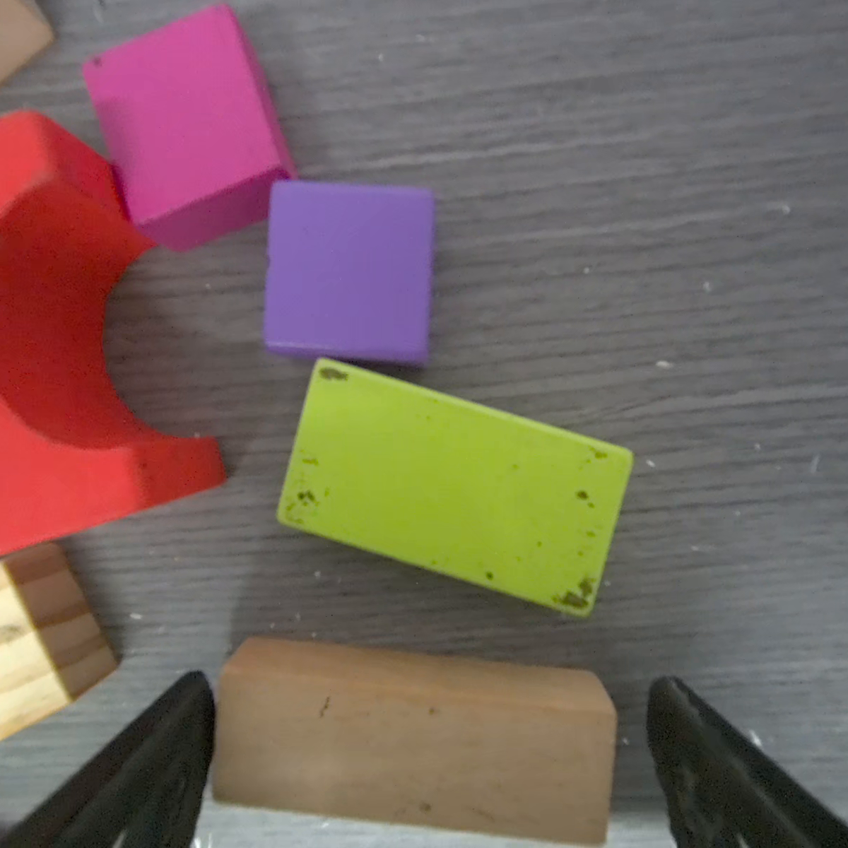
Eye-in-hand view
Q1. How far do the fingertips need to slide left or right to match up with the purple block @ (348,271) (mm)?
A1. left by 14 millimetres

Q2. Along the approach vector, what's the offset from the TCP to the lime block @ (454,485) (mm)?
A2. 11 millimetres

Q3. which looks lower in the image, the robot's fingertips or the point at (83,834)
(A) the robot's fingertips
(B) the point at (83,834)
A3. (B) the point at (83,834)

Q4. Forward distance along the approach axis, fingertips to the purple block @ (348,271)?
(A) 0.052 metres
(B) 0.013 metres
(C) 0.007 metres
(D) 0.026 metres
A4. (D) 0.026 metres

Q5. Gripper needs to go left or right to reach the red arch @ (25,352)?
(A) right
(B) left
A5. (B) left

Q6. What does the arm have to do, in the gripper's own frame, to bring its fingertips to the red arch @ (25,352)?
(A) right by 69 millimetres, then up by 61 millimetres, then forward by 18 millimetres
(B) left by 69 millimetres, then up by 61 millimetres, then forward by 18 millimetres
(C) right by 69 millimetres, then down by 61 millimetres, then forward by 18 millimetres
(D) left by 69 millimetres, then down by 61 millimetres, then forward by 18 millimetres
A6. (B) left by 69 millimetres, then up by 61 millimetres, then forward by 18 millimetres

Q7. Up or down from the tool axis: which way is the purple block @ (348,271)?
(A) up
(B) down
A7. (A) up

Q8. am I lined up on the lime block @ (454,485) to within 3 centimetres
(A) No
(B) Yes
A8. (A) No

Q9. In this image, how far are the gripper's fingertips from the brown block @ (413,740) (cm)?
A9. 0.9 centimetres

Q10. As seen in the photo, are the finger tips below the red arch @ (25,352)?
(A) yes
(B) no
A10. (A) yes

